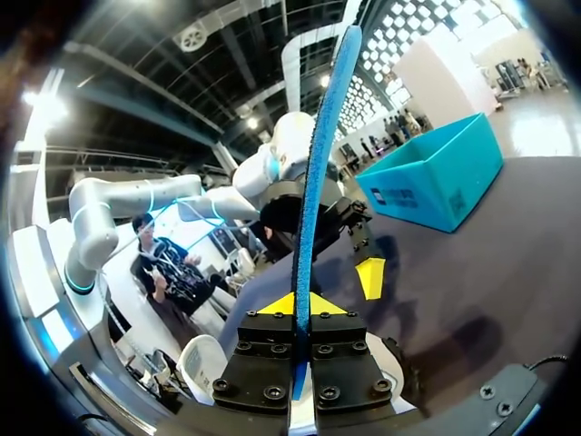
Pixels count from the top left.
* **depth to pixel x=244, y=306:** 0.6 meters.
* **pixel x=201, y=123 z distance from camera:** 4.9 meters.
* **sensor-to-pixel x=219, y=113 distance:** 4.9 meters.
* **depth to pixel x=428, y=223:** 0.3 meters.
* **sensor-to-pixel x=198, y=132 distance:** 4.8 meters.
